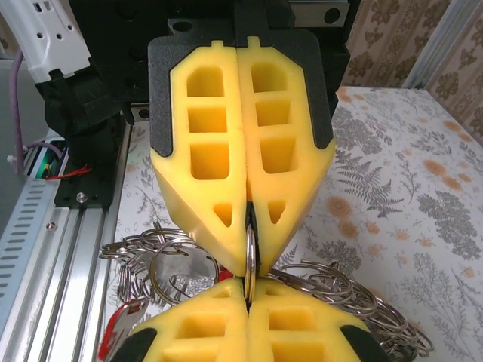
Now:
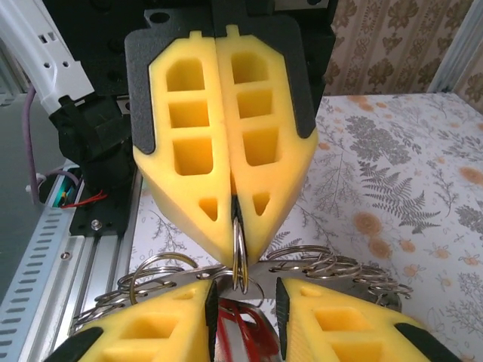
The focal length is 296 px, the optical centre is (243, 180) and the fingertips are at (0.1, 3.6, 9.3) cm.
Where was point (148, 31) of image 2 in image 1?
[171, 38]
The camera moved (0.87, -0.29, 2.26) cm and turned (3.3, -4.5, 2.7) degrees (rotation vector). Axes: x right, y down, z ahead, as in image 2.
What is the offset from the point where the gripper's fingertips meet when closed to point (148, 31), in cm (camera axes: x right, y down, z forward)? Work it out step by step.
Match in image 1: (171, 38)
Lens distortion: small
With the camera's turn undone = (171, 38) rotated by (-3.3, 4.5, -2.7) degrees = (191, 63)
Parallax in x = 191 − 148 = 43 px
Pixels from centre = 191 − 243 = -52 px
Depth = (focal length × move right − pixels from centre × move ahead) ÷ parallax = (296 × 0.87 − (-52) × 2.26) ÷ 43 = (257.52 − (-117.52)) ÷ 43 = 375.04 ÷ 43 = 8.7 cm
Right of the camera = (x − centre x) × depth ÷ focal length = (148 − 243) × 8.7 ÷ 296 = -2.8 cm
Down from the camera = (y − centre y) × depth ÷ focal length = (31 − 180) × 8.7 ÷ 296 = -4.4 cm
From the fingertips = (right, down, depth) − fingertips = (-2.8, -4.4, 8.7) − (0.1, 3.6, 9.3) = (-2.9, -8.0, -0.6) cm
Between the fingers? no
